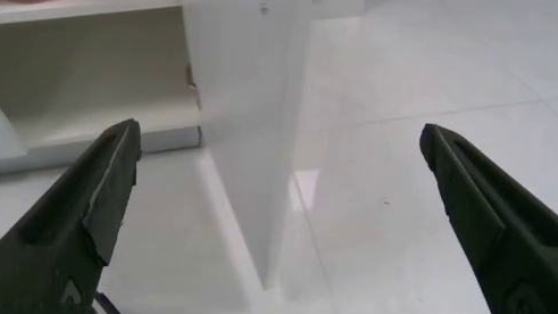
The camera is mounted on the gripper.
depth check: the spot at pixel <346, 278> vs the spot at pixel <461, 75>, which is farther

The spot at pixel <461, 75> is farther.

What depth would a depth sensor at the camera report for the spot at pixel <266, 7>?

Approximately 0.280 meters.

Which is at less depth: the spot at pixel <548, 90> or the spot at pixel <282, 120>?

Going with the spot at pixel <282, 120>.

